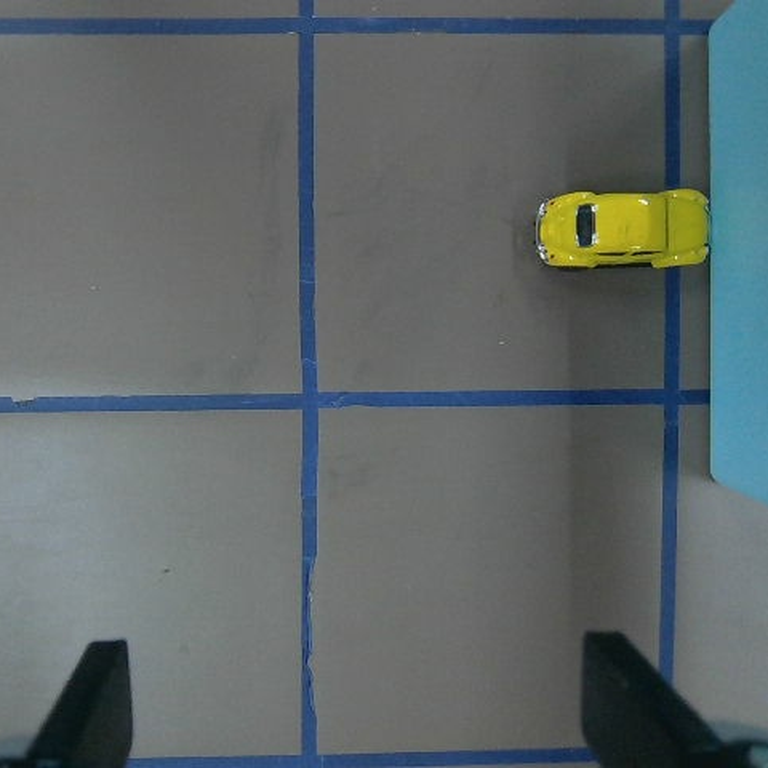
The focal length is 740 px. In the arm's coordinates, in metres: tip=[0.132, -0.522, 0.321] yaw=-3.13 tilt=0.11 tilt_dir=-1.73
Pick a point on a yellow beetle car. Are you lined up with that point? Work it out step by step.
Yellow beetle car: at (586, 231)
Where the gripper would land: (308, 482)
Gap right in the picture ≈ 0.169 m
Gap up in the picture ≈ 0.154 m
Picture right, in the arm's axes = (cos(yaw), sin(yaw)) = (cos(-3.13), sin(-3.13)) = (-1.000, -0.012)
Picture up, in the arm's axes = (-sin(yaw), cos(yaw)) = (0.012, -1.000)
Move = gap right · picture right + gap up · picture up = 0.169 · (-1.000, -0.012) + 0.154 · (0.012, -1.000) = (-0.167, -0.156) m
Target = tip + move = (0.132, -0.522) + (-0.167, -0.156) = (-0.035, -0.678) m
Length of the move = √((-0.167)² + (-0.156)²) = 0.229 m
Lined up (within 0.02 m)? 0.229 ≥ 0.02, so no
